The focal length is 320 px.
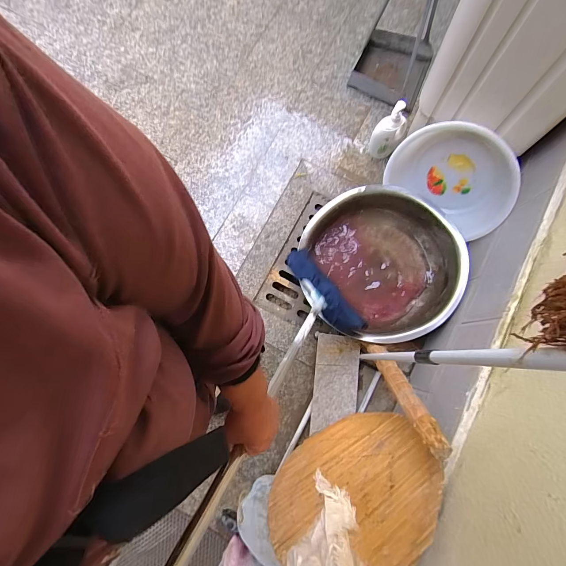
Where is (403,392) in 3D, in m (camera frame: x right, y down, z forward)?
(0.300, 0.274, 0.800)

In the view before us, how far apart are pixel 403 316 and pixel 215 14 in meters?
1.52

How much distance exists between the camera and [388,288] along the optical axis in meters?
1.18

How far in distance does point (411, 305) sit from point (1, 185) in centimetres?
120.7

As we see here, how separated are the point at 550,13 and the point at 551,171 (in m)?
0.40

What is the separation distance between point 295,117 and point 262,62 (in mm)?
300

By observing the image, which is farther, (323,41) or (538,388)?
(323,41)

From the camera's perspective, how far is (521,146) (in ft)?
3.22

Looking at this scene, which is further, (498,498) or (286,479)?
(286,479)

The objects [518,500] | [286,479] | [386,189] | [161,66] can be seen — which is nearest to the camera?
[518,500]

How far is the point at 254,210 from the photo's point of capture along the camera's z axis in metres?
1.27

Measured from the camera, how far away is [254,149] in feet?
4.37

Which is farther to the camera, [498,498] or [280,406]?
[280,406]

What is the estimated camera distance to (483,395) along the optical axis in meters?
0.74

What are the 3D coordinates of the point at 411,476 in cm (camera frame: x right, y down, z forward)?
(29.5, 44.4, 73.7)

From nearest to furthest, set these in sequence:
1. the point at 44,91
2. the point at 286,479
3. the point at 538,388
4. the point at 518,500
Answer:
the point at 44,91
the point at 518,500
the point at 538,388
the point at 286,479

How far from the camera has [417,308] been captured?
116.7cm

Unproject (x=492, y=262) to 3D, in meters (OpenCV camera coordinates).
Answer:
(0.654, -0.064, 1.001)

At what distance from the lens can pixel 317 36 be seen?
1.43 meters

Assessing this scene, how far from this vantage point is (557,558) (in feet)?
1.41

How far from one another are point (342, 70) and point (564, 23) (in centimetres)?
87.4

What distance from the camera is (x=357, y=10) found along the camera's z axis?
1.50m

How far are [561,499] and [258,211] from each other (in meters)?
1.12
